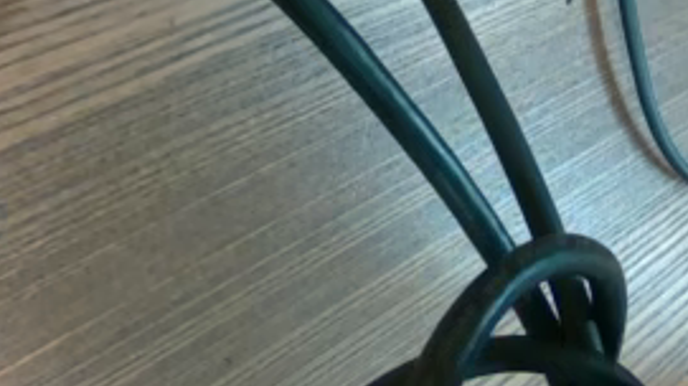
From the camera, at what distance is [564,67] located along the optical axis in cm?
27.2

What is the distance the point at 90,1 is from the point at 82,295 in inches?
2.57

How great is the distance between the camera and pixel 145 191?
7.67 inches

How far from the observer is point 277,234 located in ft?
0.719

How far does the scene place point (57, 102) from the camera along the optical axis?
0.178m

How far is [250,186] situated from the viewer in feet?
0.691

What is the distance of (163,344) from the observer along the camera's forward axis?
20.7cm

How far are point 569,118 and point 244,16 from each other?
0.132 meters

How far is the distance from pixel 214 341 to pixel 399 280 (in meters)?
0.061

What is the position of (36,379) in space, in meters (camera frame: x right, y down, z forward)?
(-0.068, 0.041, 0.190)

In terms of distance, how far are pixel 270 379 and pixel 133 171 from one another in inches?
2.87

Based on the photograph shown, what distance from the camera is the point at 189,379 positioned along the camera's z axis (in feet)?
0.701

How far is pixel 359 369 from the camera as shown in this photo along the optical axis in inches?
9.75

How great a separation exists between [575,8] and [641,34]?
0.034 m

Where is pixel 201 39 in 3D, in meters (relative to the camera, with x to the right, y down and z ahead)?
(-0.033, -0.036, 0.194)

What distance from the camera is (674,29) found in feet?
0.998

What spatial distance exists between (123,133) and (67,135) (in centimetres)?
1.2

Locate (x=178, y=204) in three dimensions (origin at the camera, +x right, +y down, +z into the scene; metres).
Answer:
(-0.039, 0.003, 0.200)
